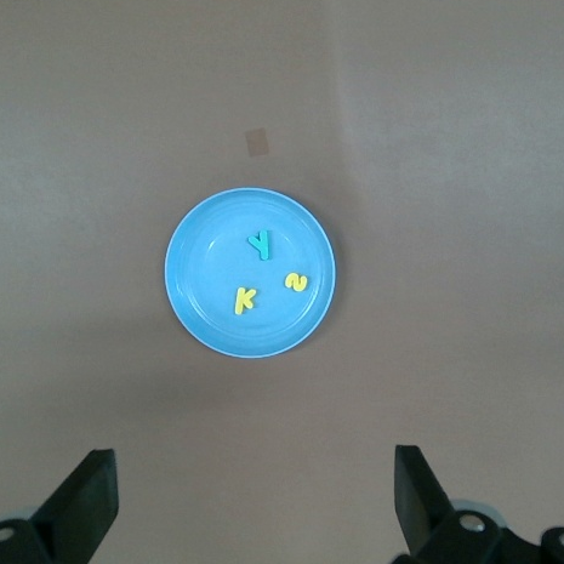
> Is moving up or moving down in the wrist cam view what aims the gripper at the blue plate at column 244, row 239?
up
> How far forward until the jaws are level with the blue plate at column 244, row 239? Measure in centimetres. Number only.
40
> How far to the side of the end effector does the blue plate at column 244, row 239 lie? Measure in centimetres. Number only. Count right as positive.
-4
